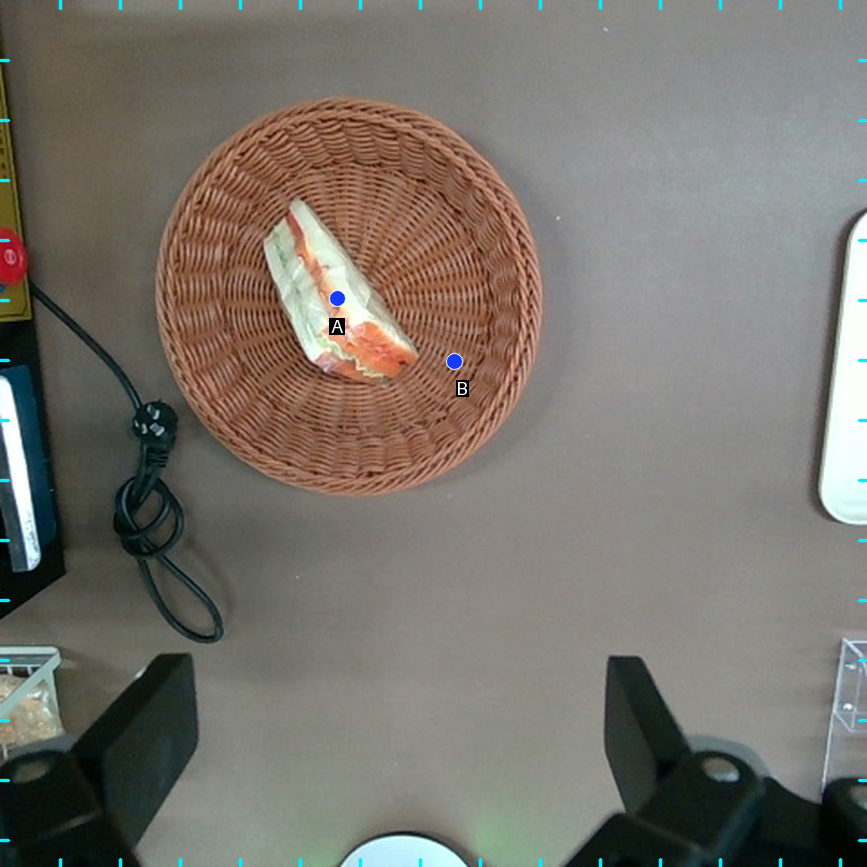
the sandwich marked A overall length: 146 millimetres
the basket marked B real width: 291 millimetres
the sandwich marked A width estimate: 61 millimetres
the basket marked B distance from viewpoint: 571 millimetres
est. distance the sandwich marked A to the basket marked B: 136 millimetres
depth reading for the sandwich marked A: 463 millimetres
